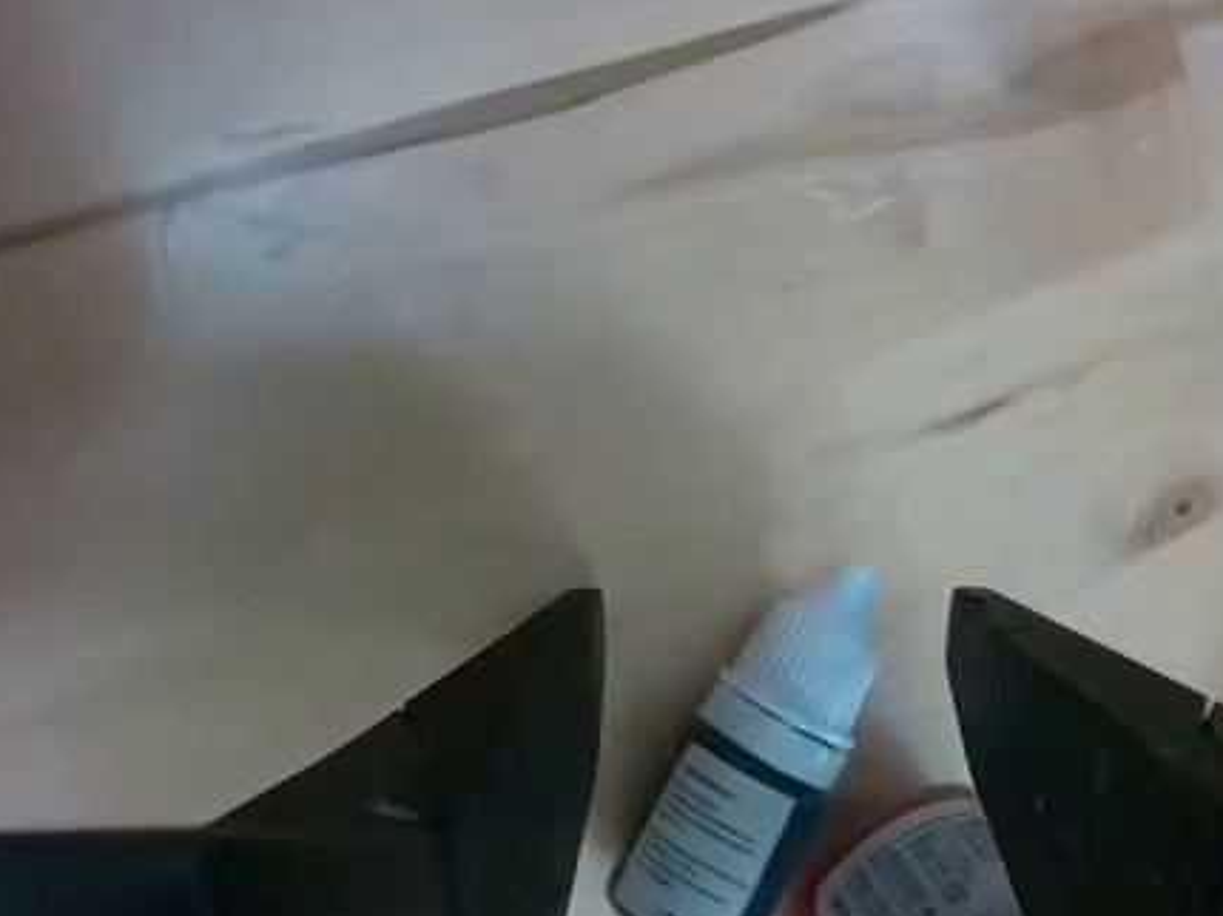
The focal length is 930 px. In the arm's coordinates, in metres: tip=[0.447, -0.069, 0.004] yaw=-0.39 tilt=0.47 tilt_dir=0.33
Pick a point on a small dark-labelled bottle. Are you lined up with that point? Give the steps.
Small dark-labelled bottle: pixel (743, 778)
Where the gripper would land: (796, 638)
Gap right in the picture ~ -0.009 m
Gap up in the picture ~ -0.013 m
Picture right, in the arm's axes = (cos(yaw), sin(yaw)) = (cos(-0.39), sin(-0.39)) = (0.925, -0.380)
Picture up, in the arm's axes = (-sin(yaw), cos(yaw)) = (0.380, 0.925)
Move = gap right * picture right + gap up * picture up = -0.009 * (0.925, -0.380) + (-0.013) * (0.380, 0.925) = (-0.013, -0.009) m
Target = tip + move = (0.447, -0.069) + (-0.013, -0.009) = (0.434, -0.078) m
Length of the move = sqrt((-0.013)**2 + (-0.009)**2) = 0.016 m
Lined up (within 0.02 m)? 0.016 < 0.02, so yes
